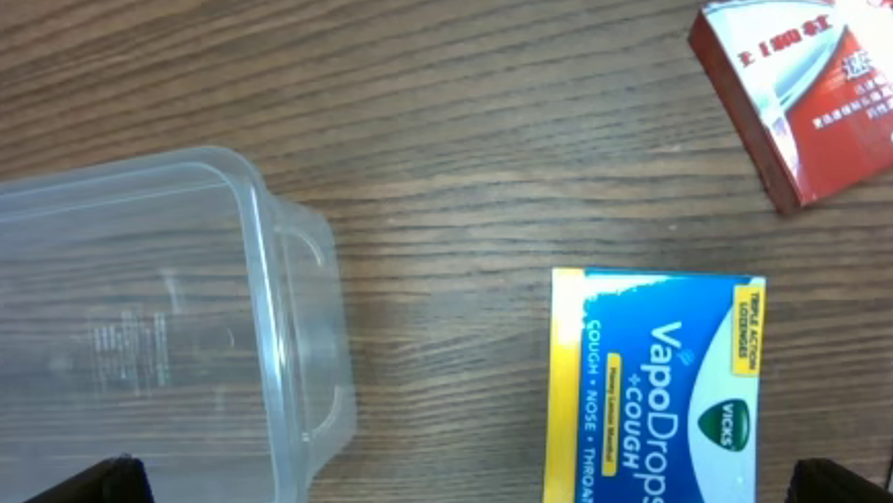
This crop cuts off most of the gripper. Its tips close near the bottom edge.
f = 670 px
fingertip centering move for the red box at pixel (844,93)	right: 145 millimetres, then up: 22 millimetres
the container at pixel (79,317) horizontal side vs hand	left
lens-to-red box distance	250 millimetres
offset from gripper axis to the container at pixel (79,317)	left: 191 millimetres, then down: 96 millimetres
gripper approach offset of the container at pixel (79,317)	214 millimetres
